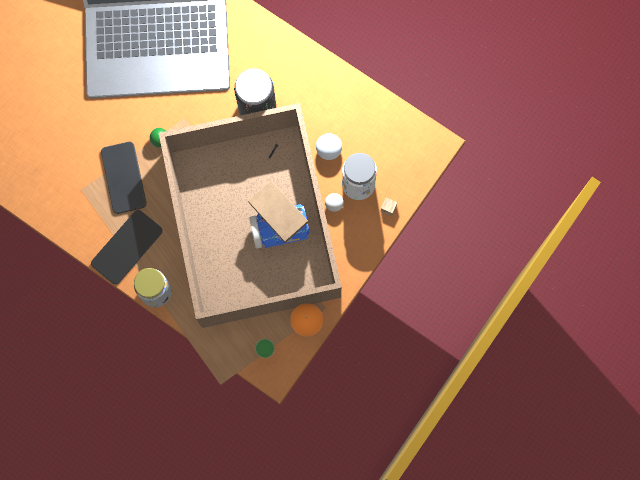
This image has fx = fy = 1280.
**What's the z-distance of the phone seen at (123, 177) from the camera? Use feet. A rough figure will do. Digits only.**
9

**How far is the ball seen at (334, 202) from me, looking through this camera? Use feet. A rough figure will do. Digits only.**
9

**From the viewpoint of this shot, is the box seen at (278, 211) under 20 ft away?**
yes

